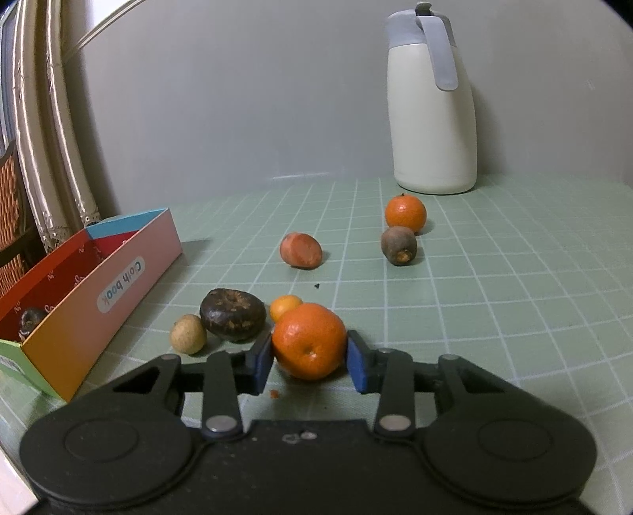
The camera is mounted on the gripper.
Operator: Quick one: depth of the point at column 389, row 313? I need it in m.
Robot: 0.189
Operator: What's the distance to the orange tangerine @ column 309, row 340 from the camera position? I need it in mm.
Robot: 122
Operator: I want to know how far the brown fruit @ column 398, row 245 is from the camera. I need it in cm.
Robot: 22.3
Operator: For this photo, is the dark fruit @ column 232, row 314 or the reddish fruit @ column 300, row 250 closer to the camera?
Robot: dark fruit
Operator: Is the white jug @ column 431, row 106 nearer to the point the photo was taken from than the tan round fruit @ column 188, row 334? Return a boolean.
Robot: false
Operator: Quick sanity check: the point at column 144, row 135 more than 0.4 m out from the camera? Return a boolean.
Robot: true
